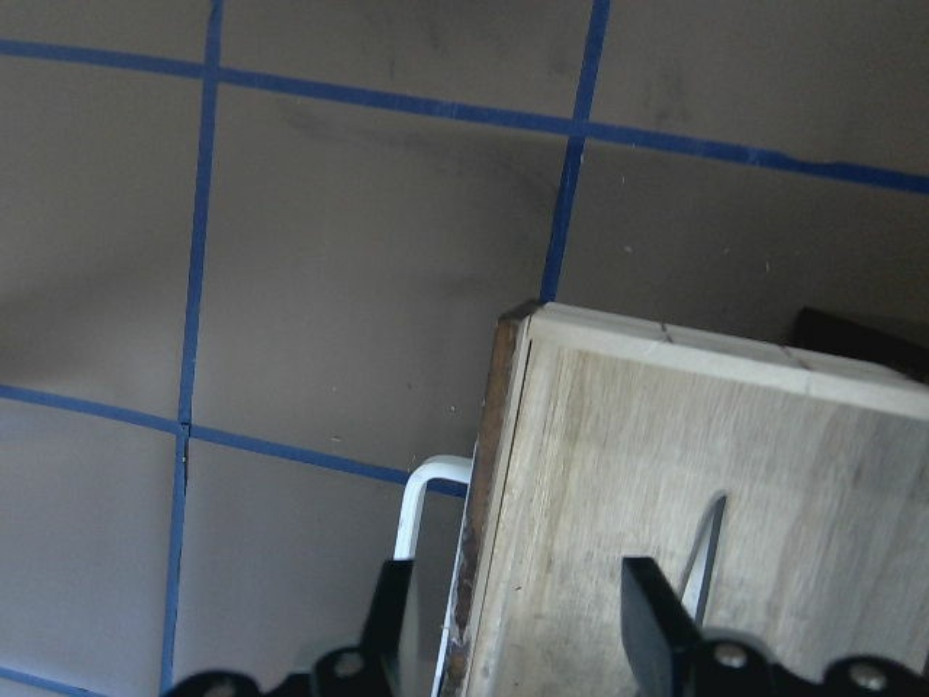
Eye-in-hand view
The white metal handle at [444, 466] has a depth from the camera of 30.6 cm.
